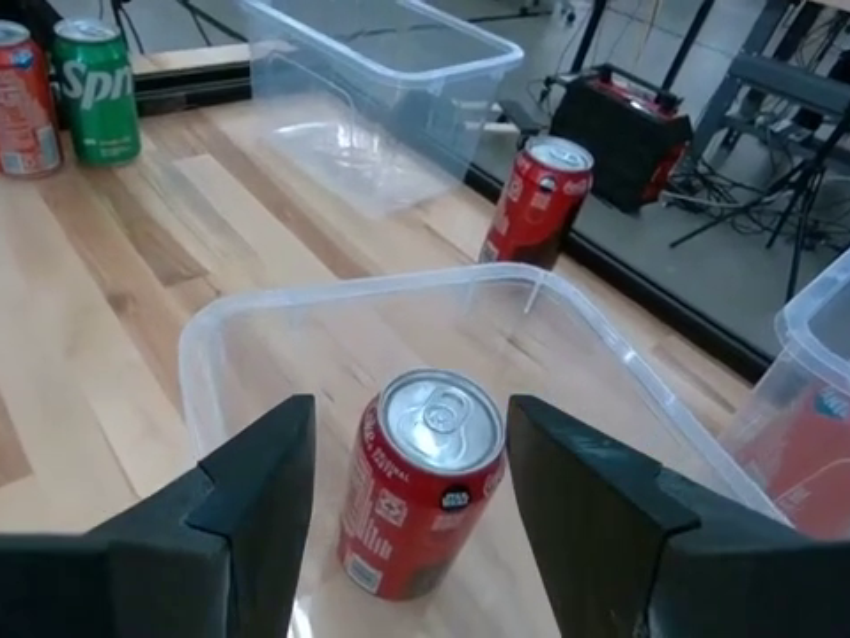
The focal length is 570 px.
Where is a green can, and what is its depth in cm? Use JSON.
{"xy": [91, 50], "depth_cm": 50.2}
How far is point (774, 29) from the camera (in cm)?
249.9
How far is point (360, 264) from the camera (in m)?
0.515
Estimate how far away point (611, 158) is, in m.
2.410
